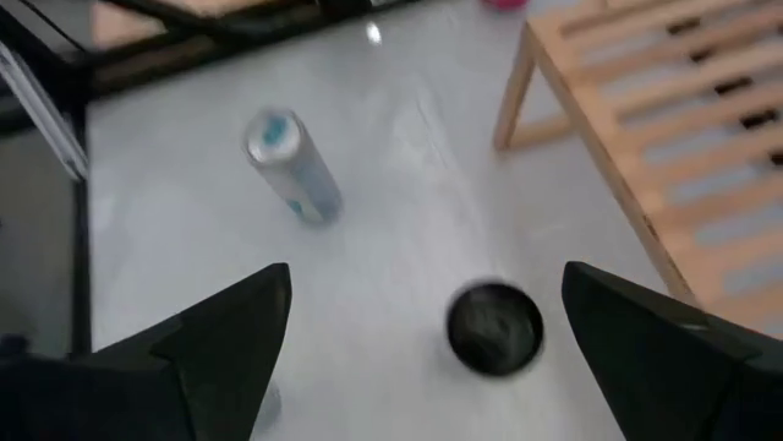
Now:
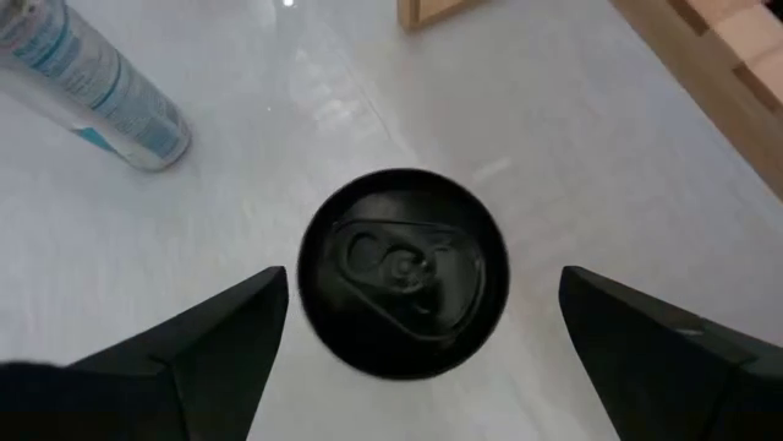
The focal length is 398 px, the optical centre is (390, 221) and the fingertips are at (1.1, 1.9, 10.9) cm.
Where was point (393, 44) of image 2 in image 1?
[487, 158]
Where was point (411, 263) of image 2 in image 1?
[498, 326]
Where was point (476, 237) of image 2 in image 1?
[530, 318]
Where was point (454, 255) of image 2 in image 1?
[519, 325]
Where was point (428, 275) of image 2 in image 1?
[507, 334]
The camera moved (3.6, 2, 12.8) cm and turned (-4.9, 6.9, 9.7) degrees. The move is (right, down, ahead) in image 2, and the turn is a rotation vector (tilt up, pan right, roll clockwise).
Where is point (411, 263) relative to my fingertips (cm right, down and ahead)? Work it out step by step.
Match in image 1: (498, 326)
Lens distortion: too large to triangulate
Depth by eye ≈ 10.5 cm
Right of the camera = (x - centre x) × depth / focal length = (411 - 390) × 10.5 / 398 = 0.6 cm
Down from the camera = (y - centre y) × depth / focal length = (263 - 221) × 10.5 / 398 = 1.1 cm
Offset = (right, down, depth) - fingertips = (0.6, 1.1, 10.5) - (1.1, 1.9, 10.9) = (-0.5, -0.8, -0.4) cm
Between the fingers? yes
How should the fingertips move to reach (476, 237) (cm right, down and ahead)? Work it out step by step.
Match in image 1: (530, 318)
Lens distortion: small, but the shift is too small to rely on once the turn is undone
Depth by eye ≈ 10.4 cm
Right of the camera = (x - centre x) × depth / focal length = (476 - 390) × 10.4 / 398 = 2.2 cm
Down from the camera = (y - centre y) × depth / focal length = (237 - 221) × 10.4 / 398 = 0.4 cm
Offset = (right, down, depth) - fingertips = (2.2, 0.4, 10.4) - (1.1, 1.9, 10.9) = (1.1, -1.5, -0.5) cm
Between the fingers? maybe
